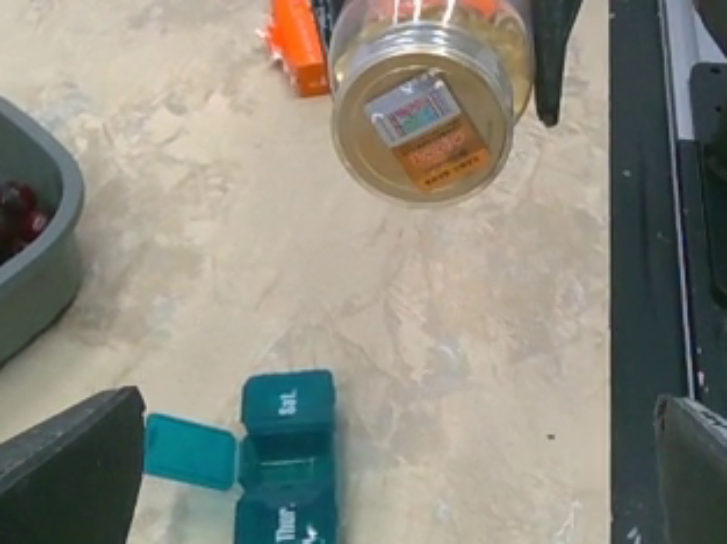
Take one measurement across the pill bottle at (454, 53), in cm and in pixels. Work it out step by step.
True size: about 4.8 cm
Edge pixels: (330, 53), (533, 53)
Size in the image = 533 - 330 = 203 px
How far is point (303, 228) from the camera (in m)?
0.495
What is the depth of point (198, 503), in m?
0.384
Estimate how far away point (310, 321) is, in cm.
45.1
